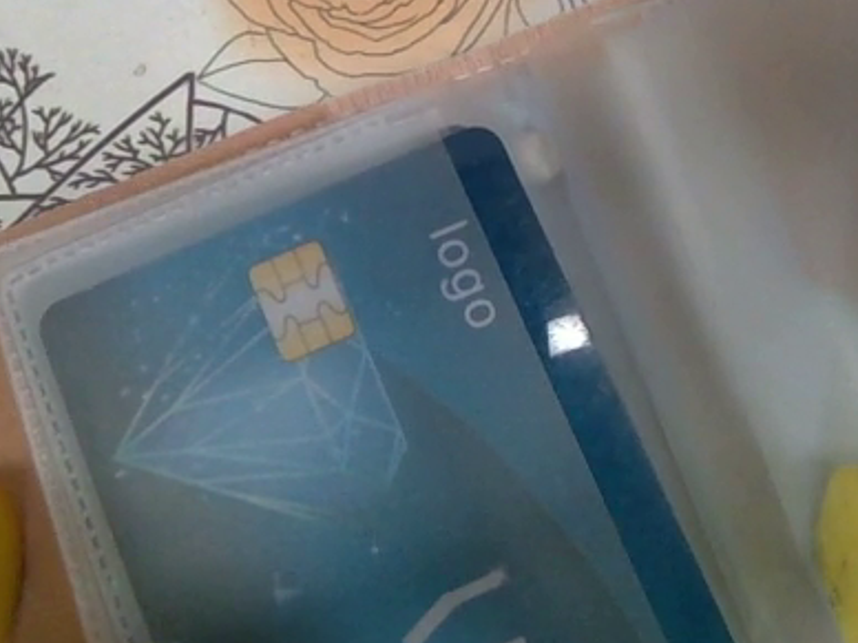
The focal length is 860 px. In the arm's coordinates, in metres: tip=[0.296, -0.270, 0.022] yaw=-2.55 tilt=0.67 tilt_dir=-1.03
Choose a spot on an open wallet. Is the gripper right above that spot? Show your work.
Open wallet: at (748, 228)
Going straight down, the gripper lands at: (417, 519)
Error right in the picture ≈ 0.039 m
Error up in the picture ≈ 0.031 m
Picture right, in the arm's axes = (cos(yaw), sin(yaw)) = (cos(-2.55), sin(-2.55)) = (-0.830, -0.558)
Picture up, in the arm's axes = (-sin(yaw), cos(yaw)) = (0.558, -0.830)
Move = error right × picture right + error up × picture up = 0.039 × (-0.830, -0.558) + 0.031 × (0.558, -0.830) = (-0.015, -0.047) m
Target = tip + move = (0.296, -0.270) + (-0.015, -0.047) = (0.281, -0.317) m
Distance to move = √((-0.015)² + (-0.047)²) = 0.049 m
Lined up (within 0.02 m)? 0.049 ≥ 0.02, so no
